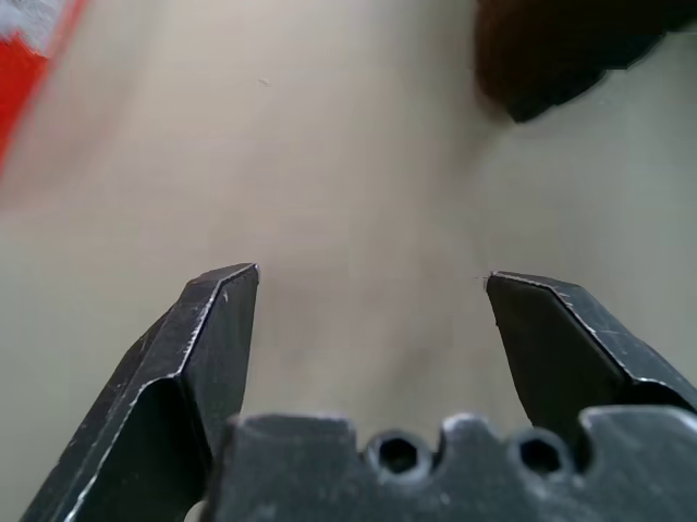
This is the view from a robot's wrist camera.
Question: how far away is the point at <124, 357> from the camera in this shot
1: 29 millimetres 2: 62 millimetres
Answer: 2: 62 millimetres

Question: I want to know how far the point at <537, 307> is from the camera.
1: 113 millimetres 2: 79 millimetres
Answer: 2: 79 millimetres

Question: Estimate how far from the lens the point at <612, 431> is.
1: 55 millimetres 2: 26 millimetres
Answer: 1: 55 millimetres

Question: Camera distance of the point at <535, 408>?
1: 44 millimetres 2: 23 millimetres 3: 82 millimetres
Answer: 3: 82 millimetres

